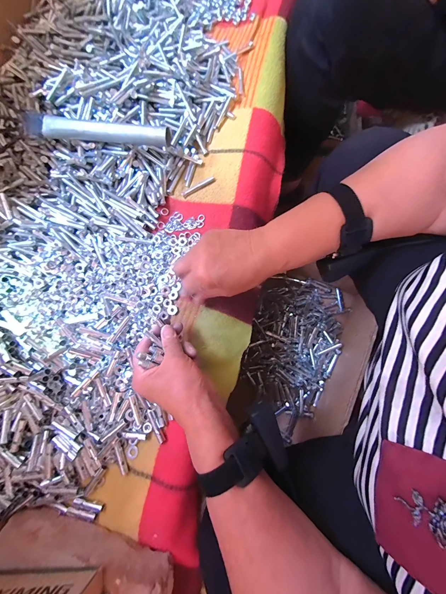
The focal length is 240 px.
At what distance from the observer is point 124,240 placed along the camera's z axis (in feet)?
1.25

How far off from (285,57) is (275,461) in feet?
2.08

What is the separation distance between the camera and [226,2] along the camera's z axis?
474 mm

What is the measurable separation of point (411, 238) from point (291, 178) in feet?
1.69

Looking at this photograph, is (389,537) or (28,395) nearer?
(389,537)

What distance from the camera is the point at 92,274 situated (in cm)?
36.2

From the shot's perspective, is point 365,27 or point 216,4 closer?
point 365,27

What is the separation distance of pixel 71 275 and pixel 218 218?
0.23m

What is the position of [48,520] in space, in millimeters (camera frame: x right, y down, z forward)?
(-237, 305, 331)

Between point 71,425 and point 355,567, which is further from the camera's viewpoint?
point 71,425

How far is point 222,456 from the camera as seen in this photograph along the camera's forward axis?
24.2 cm

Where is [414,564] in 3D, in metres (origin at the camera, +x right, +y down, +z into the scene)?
(0.144, 0.201, 0.183)

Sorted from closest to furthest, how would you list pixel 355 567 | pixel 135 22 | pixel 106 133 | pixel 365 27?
pixel 355 567, pixel 106 133, pixel 365 27, pixel 135 22

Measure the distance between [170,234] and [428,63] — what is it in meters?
0.52

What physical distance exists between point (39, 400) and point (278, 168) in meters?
0.54

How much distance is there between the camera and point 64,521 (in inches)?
13.13

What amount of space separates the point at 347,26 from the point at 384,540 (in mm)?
674

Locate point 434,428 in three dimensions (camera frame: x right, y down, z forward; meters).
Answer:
(0.186, 0.116, 0.214)

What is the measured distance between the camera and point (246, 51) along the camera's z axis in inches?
17.00

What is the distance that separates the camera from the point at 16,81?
0.41 metres

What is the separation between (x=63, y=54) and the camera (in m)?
0.41

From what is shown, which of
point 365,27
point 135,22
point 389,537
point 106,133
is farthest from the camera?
point 135,22

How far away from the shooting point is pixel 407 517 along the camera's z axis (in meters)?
0.20
